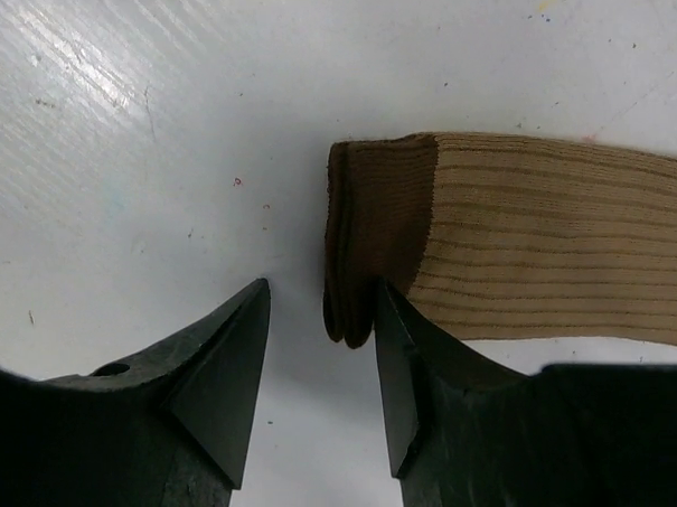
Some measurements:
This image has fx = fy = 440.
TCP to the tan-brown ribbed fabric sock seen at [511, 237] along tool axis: 1.8 centimeters
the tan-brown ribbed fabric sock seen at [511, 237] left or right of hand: right
